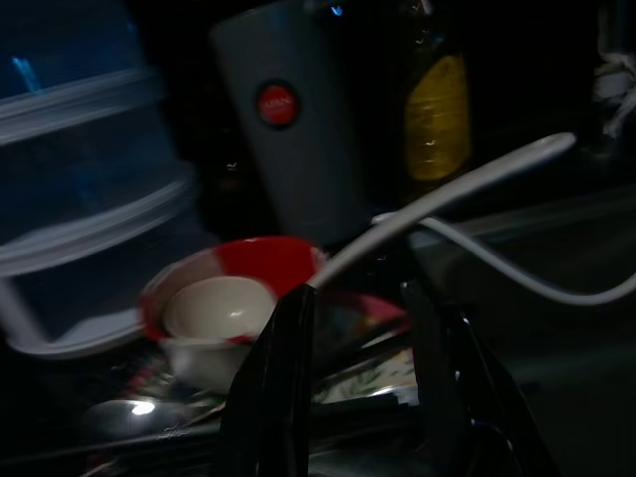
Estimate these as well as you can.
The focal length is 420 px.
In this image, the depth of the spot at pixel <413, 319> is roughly 4.0 in.
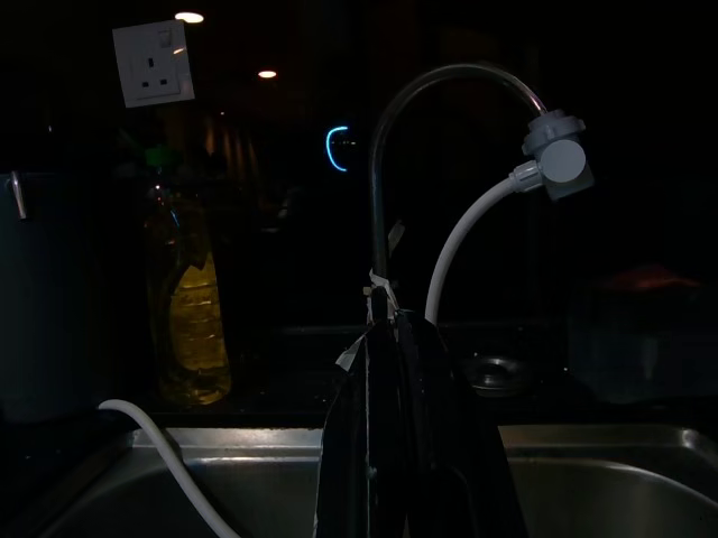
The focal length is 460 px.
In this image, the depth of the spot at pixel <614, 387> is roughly 15.9 in.
